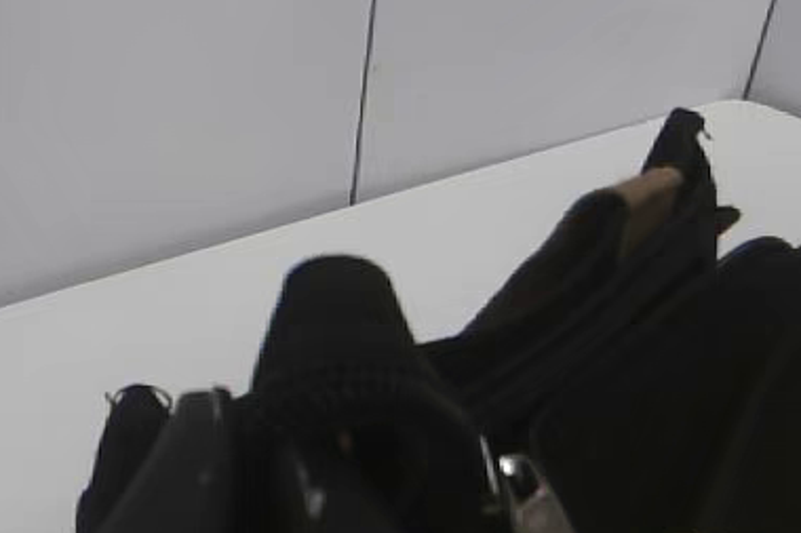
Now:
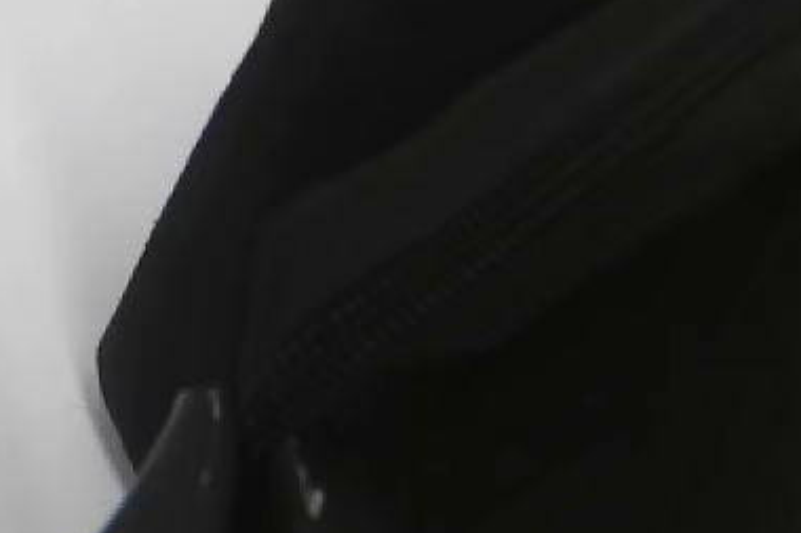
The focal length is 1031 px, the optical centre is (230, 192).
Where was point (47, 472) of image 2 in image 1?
out of view
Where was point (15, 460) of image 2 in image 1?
out of view
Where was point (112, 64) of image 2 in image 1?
out of view
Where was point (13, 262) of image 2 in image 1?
out of view
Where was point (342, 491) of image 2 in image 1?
on the gripper
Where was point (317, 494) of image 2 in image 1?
on the gripper
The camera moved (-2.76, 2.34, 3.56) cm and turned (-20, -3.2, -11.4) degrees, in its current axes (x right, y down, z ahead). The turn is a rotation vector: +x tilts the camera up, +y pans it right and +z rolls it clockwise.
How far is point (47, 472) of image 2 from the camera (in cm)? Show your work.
Match in image 1: out of view, so can't triangulate
Depth ≈ 26.9 cm
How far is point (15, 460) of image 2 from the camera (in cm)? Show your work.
Match in image 1: out of view, so can't triangulate
Depth ≈ 27.0 cm
